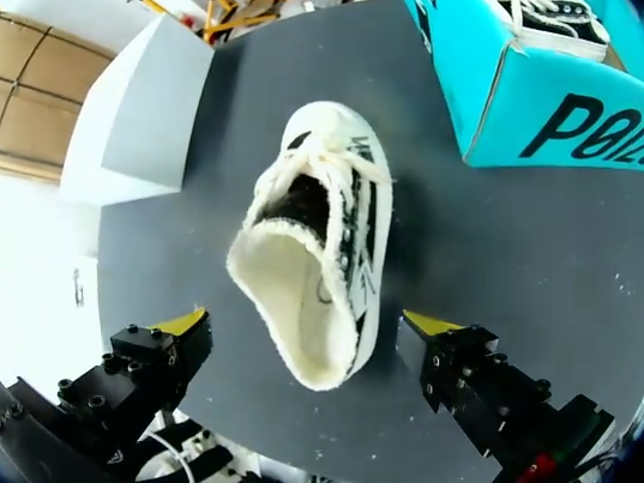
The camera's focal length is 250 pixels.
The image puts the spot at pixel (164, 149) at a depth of 299 mm.
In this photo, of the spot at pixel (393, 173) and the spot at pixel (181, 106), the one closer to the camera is the spot at pixel (393, 173).
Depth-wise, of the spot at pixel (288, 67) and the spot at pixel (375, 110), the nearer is the spot at pixel (375, 110).
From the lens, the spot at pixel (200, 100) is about 345 mm away.
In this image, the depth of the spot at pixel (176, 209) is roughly 338 mm.
